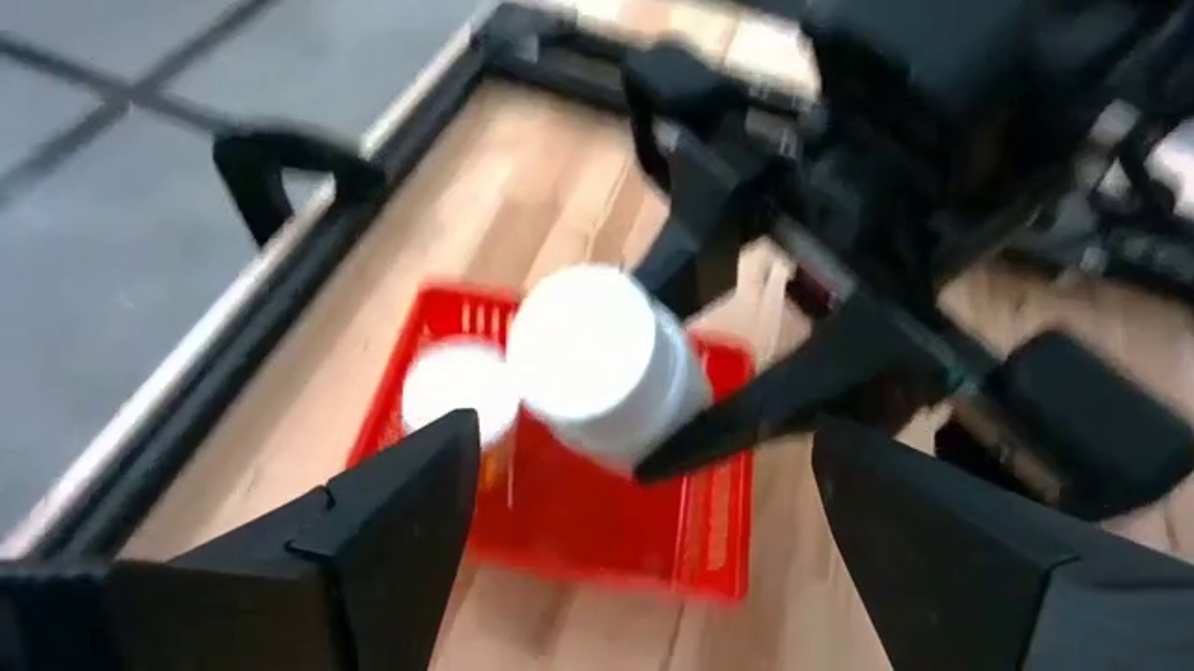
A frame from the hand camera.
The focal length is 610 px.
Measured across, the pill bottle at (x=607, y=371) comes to 4.8 cm.
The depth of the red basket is 27.4 cm.
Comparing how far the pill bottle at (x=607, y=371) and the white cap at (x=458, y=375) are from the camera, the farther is the white cap.
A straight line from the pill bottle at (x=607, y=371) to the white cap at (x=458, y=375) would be 11.7 cm long.
